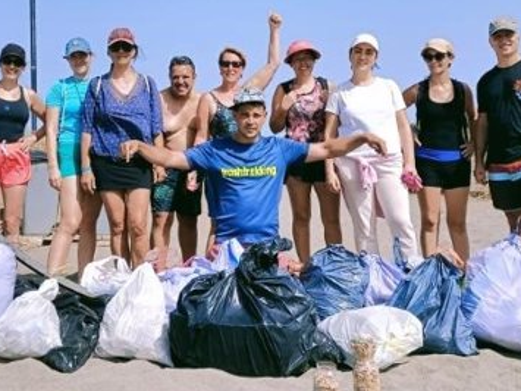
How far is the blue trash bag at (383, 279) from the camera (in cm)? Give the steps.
Opposite edges: (376, 254), (376, 305)
True span ~ 30.3 cm
Span in pixels = 305 - 254 = 51 px
Focal length ~ 760 px
Distance from the camera = focal length * true span / span in pixels = 760 * 30.3 / 51 = 451.5 cm
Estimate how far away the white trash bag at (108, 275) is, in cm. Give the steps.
Opposite edges: (120, 257), (88, 293)
True span ~ 28.8 cm
Span in pixels = sqrt((120 - 88)**2 + (293 - 257)**2) = 48 px
Distance from the camera = focal length * true span / span in pixels = 760 * 28.8 / 48 = 456.0 cm
